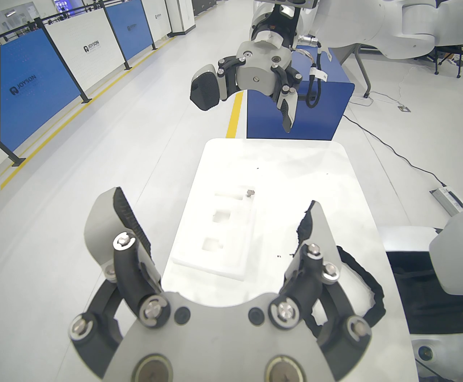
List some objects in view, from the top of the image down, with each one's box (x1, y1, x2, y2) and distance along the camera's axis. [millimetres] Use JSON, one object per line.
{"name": "blue barrier panel", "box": [106, 0, 153, 60], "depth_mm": 3324}
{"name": "white barrier panel", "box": [142, 0, 171, 42], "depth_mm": 4093}
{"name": "white barrier panel", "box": [46, 9, 124, 91], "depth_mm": 2606}
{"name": "blue box", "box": [247, 46, 354, 140], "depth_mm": 740}
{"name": "white foam tray", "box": [172, 185, 258, 281], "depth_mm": 486}
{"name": "black fabric strap", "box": [337, 246, 386, 327], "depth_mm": 348}

